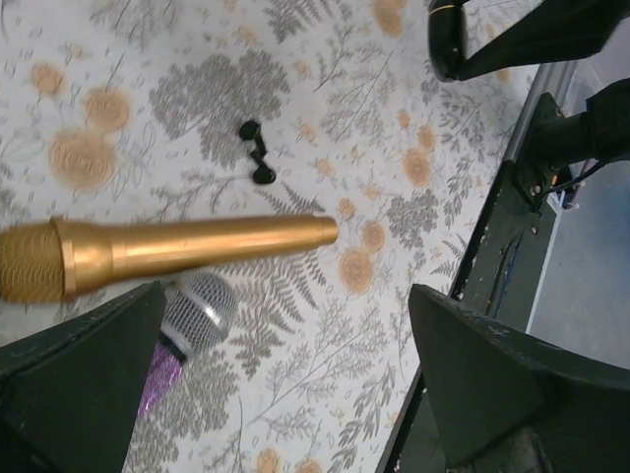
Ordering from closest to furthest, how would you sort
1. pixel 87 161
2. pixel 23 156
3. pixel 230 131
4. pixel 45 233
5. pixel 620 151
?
pixel 45 233 → pixel 23 156 → pixel 87 161 → pixel 230 131 → pixel 620 151

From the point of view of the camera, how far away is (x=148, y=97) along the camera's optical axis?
0.979 feet

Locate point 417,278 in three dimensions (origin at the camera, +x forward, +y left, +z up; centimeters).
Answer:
(43.4, -10.3, -4.2)

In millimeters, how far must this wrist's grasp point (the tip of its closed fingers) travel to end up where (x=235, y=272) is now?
175

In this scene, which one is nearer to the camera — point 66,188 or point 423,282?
point 66,188

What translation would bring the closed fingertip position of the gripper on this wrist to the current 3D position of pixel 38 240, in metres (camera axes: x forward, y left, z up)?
(0.059, 0.130, 0.018)

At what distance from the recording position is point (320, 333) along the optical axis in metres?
0.353

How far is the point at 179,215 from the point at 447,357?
0.231 metres

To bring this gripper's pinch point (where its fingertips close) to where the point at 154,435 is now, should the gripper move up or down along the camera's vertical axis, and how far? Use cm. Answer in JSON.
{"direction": "down", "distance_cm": 10.7}

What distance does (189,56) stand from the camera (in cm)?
32.3

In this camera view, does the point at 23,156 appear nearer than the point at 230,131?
Yes

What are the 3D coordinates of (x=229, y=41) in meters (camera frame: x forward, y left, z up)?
(0.348, 0.071, 0.161)

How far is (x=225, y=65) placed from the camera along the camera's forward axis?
1.120 ft

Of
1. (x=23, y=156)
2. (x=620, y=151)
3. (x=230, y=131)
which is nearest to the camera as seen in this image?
(x=23, y=156)

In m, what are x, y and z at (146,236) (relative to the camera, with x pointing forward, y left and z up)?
(0.249, 0.102, 0.000)

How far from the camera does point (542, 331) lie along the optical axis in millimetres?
555

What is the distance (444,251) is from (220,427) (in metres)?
0.294

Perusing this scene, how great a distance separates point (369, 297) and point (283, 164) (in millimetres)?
143

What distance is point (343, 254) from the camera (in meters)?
0.382

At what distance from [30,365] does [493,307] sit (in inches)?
19.71

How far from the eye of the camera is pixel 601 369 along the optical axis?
0.080 metres

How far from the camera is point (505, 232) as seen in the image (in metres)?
0.539

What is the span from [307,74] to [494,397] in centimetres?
35.7

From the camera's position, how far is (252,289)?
323 mm

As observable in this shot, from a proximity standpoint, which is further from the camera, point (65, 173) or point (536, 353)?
point (65, 173)

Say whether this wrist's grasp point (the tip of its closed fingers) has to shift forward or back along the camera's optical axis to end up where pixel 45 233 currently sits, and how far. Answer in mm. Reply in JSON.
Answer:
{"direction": "forward", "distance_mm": 62}

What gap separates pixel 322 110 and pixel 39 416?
358mm
